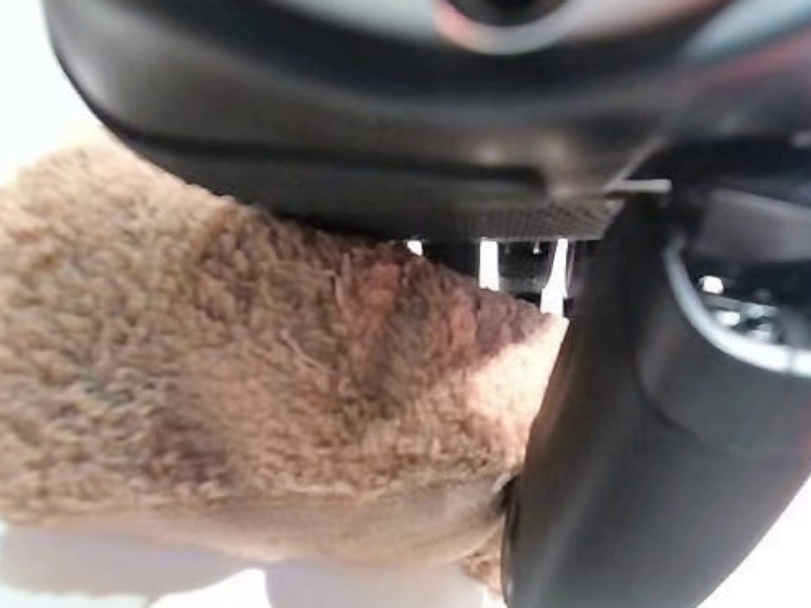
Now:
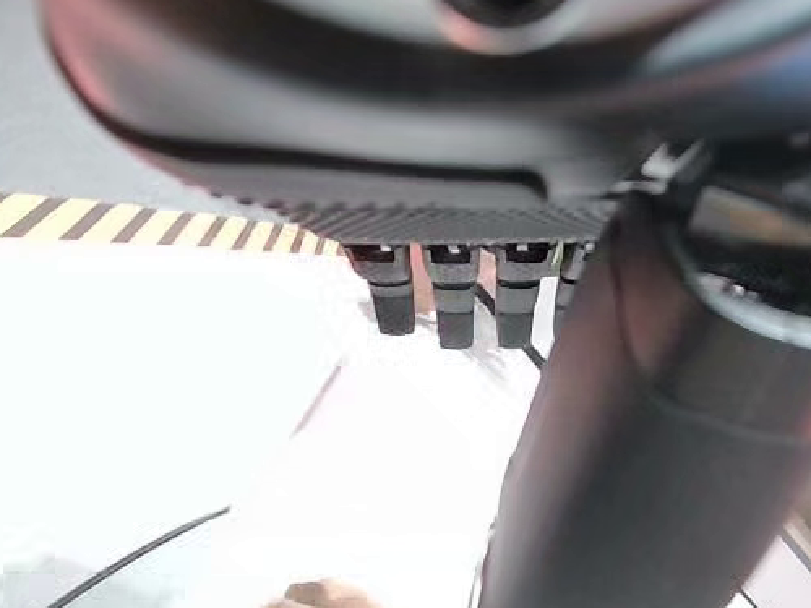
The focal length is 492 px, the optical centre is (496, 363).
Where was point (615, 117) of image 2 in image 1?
on the gripper
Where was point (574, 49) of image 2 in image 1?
on the gripper
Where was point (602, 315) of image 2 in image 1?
on the gripper
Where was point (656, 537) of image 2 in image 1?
on the gripper
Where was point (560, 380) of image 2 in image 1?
on the gripper
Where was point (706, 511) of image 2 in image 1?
on the gripper
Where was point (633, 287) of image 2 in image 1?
on the gripper
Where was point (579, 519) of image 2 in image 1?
on the gripper
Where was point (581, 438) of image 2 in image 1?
on the gripper
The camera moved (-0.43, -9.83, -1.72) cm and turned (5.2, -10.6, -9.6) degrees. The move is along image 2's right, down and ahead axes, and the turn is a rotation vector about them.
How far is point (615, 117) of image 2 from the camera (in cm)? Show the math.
In image 1: it moves with the camera, so can't triangulate
Depth: about 4.8 cm
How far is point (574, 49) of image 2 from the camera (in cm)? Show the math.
In image 1: it moves with the camera, so can't triangulate
Depth: about 4.3 cm
